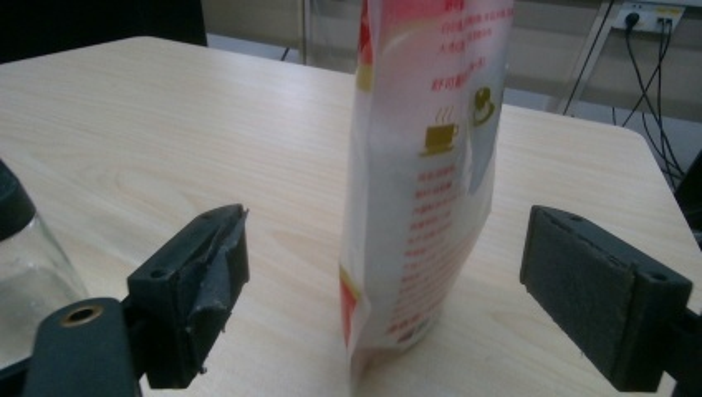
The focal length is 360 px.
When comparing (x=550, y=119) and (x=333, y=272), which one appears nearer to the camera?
(x=333, y=272)

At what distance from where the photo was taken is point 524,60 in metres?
1.260

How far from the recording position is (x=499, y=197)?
0.299 metres

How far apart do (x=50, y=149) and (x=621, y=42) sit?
146.3 centimetres

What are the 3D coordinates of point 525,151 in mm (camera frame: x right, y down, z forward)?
(180, -48, 368)

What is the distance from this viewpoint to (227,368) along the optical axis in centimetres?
17.2

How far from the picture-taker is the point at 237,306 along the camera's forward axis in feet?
0.657

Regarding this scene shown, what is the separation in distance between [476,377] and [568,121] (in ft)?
1.244

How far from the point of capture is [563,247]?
0.082 meters

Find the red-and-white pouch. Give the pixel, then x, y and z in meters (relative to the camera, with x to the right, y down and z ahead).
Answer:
(418, 189), at (0.021, -0.003, 0.113)

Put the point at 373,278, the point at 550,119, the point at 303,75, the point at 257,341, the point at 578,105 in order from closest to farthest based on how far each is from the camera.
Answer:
the point at 373,278 → the point at 257,341 → the point at 550,119 → the point at 303,75 → the point at 578,105

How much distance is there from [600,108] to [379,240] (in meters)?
1.492

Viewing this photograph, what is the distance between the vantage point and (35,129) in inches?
13.90

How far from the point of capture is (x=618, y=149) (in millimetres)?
382

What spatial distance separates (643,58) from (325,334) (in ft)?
4.707

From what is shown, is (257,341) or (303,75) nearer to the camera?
(257,341)

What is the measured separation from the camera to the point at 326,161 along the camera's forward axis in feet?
1.088

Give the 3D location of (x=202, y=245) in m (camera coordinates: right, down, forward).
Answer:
(-0.031, 0.010, 0.075)
